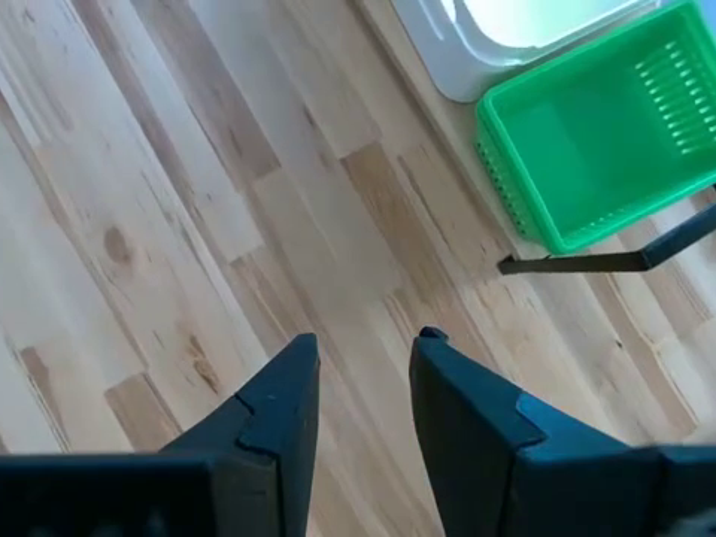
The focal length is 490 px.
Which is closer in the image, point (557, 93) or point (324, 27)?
point (557, 93)

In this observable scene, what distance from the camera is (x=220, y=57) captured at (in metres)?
0.409

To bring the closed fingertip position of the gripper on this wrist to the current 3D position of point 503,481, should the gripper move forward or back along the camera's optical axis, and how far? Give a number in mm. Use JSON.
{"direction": "back", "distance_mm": 44}

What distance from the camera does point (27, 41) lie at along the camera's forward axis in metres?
0.391

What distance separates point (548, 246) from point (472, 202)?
11.8cm

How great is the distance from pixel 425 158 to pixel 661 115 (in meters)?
0.173

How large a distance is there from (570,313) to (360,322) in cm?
18.0

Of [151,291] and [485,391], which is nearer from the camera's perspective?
[485,391]

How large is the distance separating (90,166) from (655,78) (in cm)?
44.1

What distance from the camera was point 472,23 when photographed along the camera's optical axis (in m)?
0.277

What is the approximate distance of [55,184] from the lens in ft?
1.267

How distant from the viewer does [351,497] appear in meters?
0.396

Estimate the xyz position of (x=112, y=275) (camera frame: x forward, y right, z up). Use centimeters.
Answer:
(38.6, -20.4, -0.6)

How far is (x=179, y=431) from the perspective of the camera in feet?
1.260

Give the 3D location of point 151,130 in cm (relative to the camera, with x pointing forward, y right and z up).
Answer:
(39.8, -17.5, 11.7)

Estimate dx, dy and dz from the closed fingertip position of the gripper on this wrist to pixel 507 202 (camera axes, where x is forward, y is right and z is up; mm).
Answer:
(249, 105, 67)

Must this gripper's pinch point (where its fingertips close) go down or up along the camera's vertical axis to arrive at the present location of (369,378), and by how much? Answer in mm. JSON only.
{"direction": "down", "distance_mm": 72}

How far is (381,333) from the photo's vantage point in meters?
0.408

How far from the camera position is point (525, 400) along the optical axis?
2.95 inches

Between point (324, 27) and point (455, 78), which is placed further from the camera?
point (324, 27)

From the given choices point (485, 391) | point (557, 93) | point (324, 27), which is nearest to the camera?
point (485, 391)

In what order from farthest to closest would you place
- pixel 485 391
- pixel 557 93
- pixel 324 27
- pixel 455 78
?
pixel 324 27
pixel 557 93
pixel 455 78
pixel 485 391

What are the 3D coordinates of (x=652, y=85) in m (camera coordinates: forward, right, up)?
(0.365, 0.212, 0.133)

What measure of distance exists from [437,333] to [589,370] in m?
0.135

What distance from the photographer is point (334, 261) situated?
40.8cm

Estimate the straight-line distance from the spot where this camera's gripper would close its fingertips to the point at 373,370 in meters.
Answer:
0.303

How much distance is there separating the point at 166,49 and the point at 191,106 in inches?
2.17
